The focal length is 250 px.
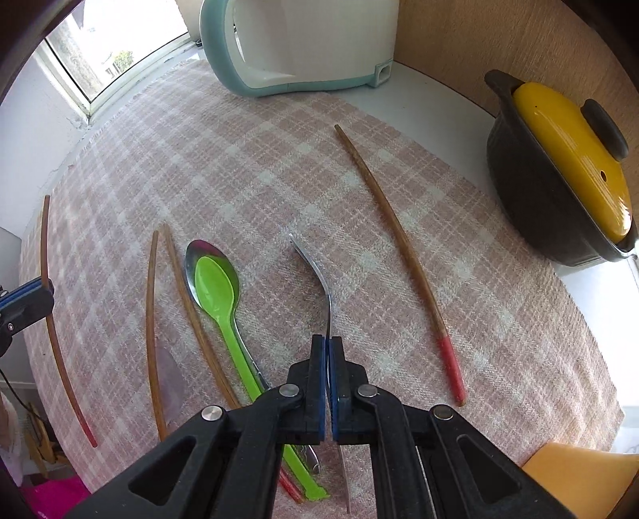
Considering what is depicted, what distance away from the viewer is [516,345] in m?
0.129

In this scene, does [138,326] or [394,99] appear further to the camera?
[394,99]

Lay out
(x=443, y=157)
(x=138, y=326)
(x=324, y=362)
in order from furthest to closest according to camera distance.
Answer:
(x=443, y=157) → (x=138, y=326) → (x=324, y=362)

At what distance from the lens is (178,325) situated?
146mm

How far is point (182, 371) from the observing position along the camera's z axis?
0.138 meters

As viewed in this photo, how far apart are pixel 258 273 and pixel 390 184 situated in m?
0.110

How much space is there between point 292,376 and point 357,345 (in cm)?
5.5

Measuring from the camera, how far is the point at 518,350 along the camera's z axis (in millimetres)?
128

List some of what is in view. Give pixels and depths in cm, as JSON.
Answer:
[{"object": "green plastic spoon", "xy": [215, 286], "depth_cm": 14.4}, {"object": "metal spoon", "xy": [203, 251], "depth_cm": 14.5}, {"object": "metal fork", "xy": [314, 268], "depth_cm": 15.1}]

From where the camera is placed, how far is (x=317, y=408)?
74 millimetres

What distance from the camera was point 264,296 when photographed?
14.9cm

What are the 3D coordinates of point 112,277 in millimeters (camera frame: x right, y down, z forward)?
(-185, 0, 160)

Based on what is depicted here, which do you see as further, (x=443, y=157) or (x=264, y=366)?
(x=443, y=157)

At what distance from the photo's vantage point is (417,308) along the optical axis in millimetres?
141

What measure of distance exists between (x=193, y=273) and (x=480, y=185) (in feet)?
0.743

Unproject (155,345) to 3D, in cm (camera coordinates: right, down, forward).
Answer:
(-12.0, 4.9, 14.3)

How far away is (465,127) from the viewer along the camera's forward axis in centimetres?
18.3

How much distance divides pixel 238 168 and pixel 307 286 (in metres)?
0.113
